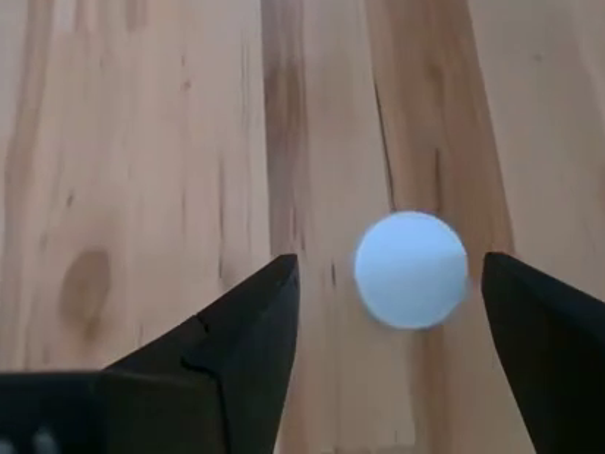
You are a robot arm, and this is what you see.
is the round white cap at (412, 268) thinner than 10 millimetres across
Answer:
No.
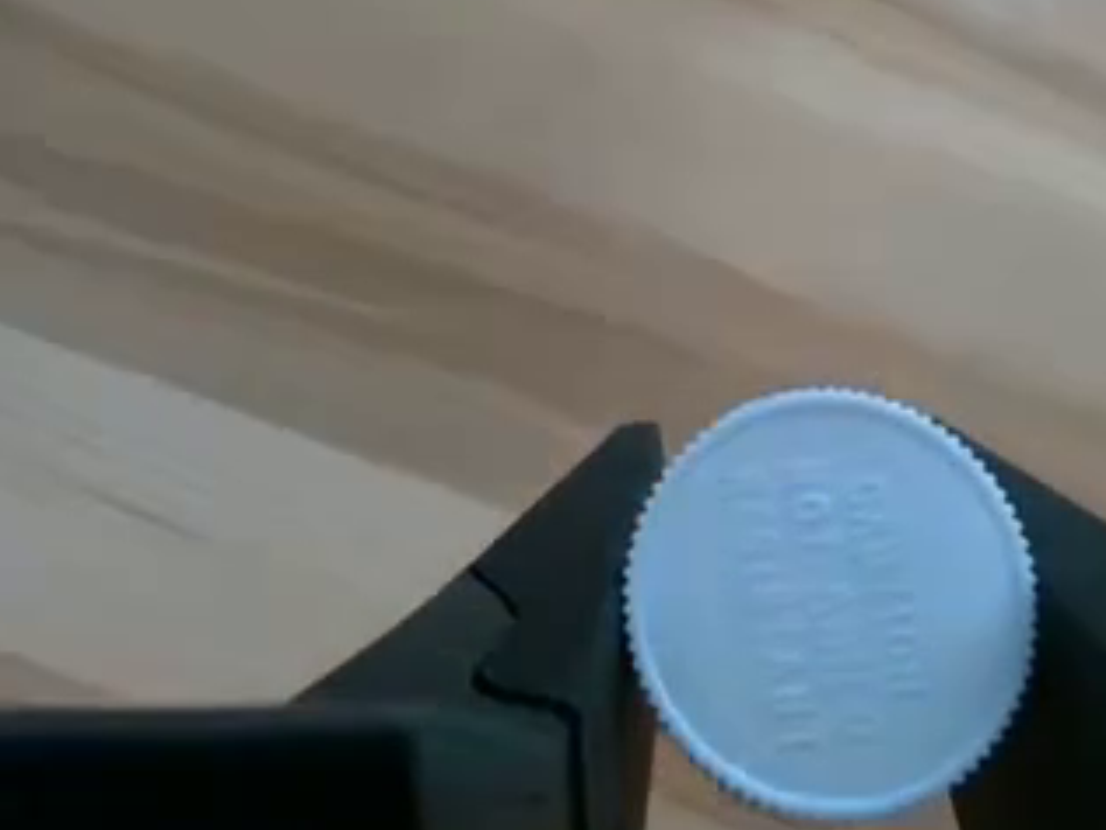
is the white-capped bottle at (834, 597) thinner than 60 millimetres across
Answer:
Yes.
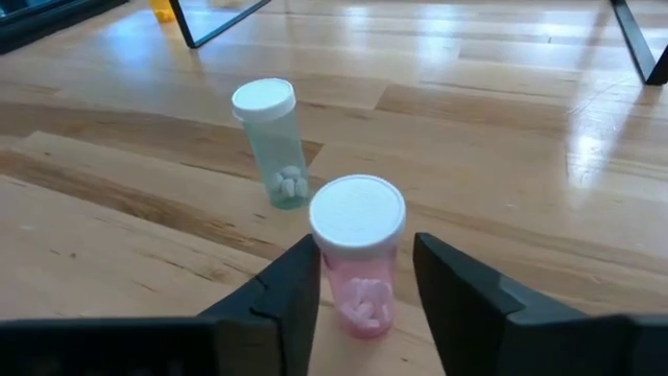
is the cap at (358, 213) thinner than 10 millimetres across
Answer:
No.
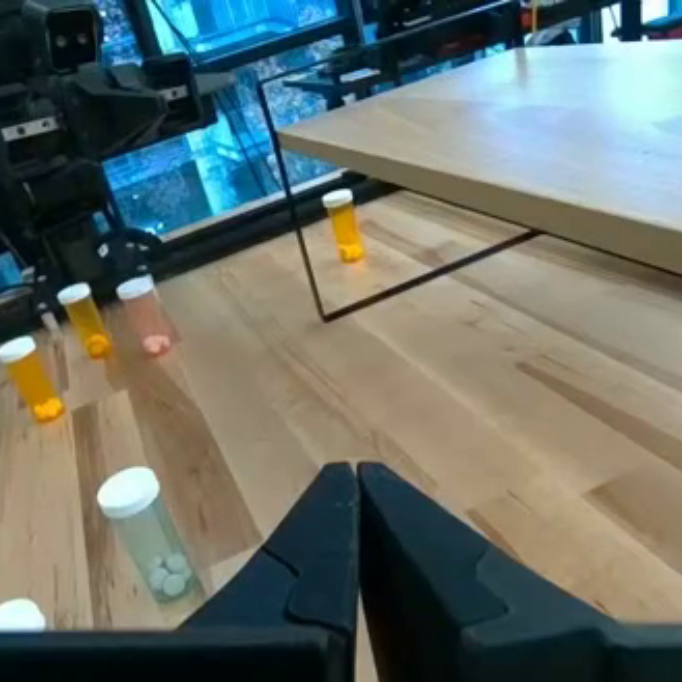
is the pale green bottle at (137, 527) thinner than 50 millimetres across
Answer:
Yes.
